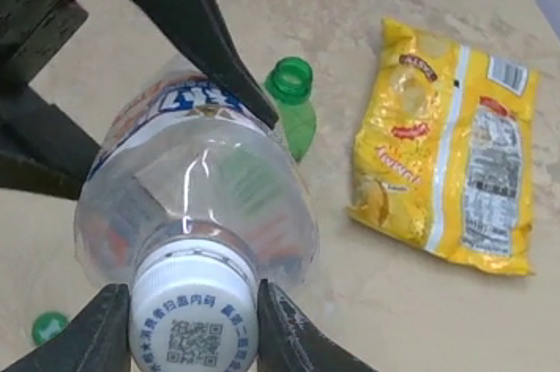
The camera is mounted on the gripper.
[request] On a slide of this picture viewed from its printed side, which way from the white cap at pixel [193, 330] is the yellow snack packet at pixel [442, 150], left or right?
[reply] right
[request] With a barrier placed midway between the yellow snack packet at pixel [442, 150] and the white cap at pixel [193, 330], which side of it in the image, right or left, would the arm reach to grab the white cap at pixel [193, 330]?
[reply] left
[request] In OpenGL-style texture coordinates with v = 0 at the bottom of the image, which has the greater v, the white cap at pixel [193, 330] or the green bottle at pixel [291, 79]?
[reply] the green bottle
